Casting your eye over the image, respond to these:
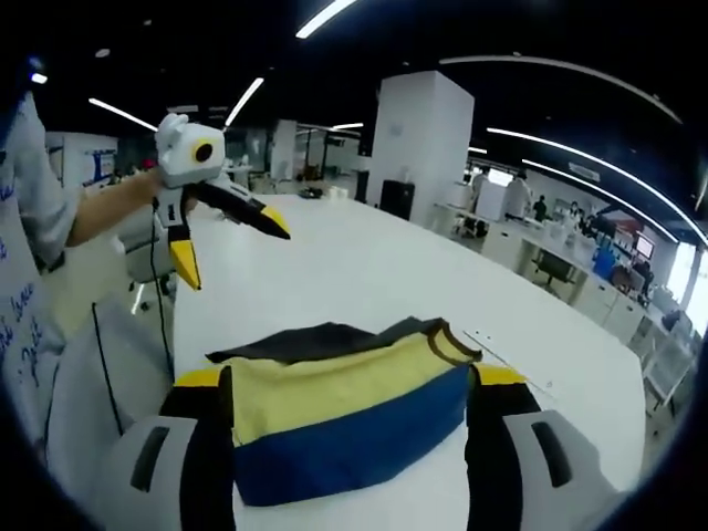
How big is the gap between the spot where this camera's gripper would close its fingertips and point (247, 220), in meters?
0.217

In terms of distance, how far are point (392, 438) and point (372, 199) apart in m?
3.444

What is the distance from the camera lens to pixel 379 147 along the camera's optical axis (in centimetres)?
312.8

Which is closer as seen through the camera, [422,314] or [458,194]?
[422,314]

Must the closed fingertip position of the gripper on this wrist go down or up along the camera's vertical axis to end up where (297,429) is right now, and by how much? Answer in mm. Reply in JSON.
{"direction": "down", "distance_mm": 149}

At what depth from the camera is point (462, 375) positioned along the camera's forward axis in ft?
1.130

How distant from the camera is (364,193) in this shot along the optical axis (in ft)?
11.998

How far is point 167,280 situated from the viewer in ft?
3.865

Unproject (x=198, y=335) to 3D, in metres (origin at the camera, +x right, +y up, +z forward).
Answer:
(-0.287, -0.133, 0.363)

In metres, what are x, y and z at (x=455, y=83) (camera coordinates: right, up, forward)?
(1.470, 2.543, 2.271)

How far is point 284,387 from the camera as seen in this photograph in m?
0.303

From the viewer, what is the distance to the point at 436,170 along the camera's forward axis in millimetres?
2723

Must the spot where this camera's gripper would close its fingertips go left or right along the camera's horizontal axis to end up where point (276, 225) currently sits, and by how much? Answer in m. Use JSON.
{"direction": "left", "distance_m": 0.098}

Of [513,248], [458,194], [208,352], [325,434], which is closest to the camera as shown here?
[325,434]

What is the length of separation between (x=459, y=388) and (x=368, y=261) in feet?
1.673

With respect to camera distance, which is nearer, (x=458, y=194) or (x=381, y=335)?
(x=381, y=335)

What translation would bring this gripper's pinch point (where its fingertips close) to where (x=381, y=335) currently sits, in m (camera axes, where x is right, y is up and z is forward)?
(0.044, -0.069, 0.273)

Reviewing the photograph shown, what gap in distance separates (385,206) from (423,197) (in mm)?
501

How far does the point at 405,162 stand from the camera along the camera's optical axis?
282.1 centimetres

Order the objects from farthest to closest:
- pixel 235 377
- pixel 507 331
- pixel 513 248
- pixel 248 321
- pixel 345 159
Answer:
pixel 345 159, pixel 513 248, pixel 507 331, pixel 248 321, pixel 235 377

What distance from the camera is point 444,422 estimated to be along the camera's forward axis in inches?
10.17

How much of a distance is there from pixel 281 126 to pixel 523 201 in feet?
20.136

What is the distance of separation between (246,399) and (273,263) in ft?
1.476

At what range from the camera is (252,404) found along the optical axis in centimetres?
26.6

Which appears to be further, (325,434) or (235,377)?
(235,377)

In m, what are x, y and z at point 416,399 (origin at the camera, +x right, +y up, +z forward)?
(0.101, -0.204, 0.304)

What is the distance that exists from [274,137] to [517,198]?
6.045 metres
